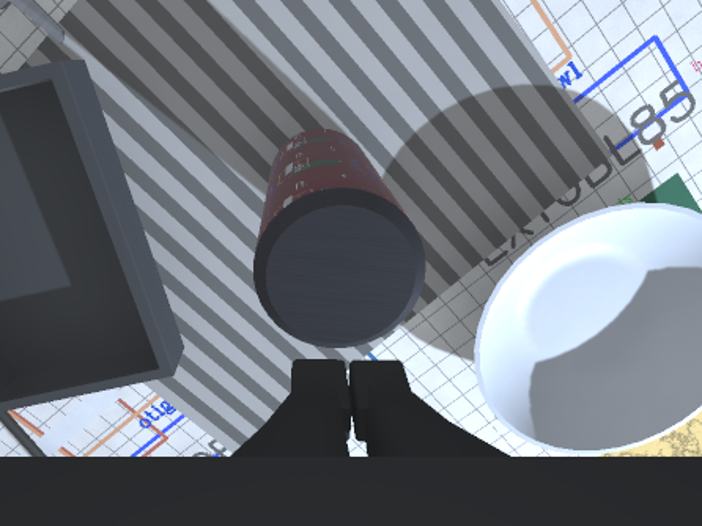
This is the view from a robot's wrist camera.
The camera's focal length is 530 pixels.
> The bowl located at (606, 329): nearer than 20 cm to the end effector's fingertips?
Nope
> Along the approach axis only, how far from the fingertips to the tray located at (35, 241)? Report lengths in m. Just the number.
0.183
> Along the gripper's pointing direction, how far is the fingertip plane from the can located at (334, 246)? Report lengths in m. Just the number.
0.054
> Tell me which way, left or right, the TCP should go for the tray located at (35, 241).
left
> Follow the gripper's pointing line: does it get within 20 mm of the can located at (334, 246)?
Yep
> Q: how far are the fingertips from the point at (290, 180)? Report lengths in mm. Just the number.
91
